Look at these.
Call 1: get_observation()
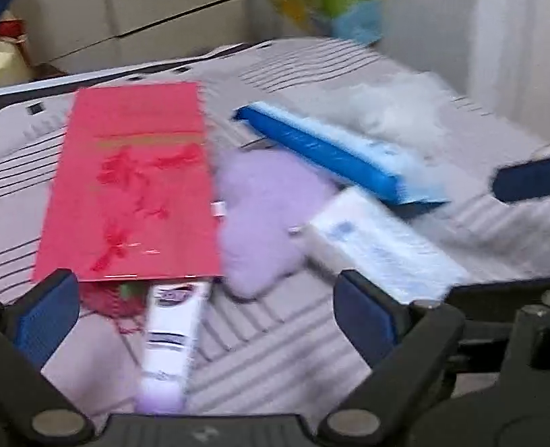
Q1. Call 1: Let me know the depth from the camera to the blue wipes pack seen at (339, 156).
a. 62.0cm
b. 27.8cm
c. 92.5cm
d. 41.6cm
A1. b

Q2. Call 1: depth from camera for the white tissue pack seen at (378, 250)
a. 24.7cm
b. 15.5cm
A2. a

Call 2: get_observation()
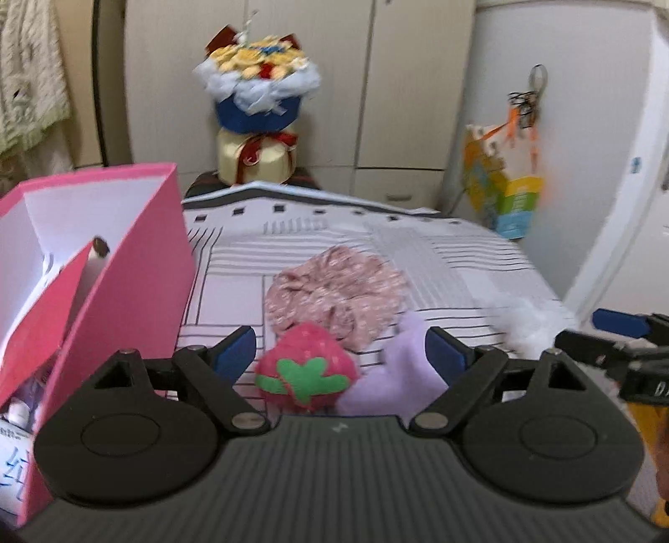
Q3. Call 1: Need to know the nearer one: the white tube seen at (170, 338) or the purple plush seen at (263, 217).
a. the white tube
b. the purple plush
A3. a

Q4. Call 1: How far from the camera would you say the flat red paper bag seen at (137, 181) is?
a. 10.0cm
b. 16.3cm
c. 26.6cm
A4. c

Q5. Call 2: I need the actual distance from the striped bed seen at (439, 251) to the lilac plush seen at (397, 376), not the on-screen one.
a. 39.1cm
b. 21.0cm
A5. b

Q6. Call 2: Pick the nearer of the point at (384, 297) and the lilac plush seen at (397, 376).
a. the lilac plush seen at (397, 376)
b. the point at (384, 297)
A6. a

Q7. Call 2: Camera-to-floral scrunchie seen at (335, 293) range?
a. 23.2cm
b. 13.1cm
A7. a

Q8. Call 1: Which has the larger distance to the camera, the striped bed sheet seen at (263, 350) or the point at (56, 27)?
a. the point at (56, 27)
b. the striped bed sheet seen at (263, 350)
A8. a

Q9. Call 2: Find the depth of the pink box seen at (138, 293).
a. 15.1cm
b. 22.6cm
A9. a

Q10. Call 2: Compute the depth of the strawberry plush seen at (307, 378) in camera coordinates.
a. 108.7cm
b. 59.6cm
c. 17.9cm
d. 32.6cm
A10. c

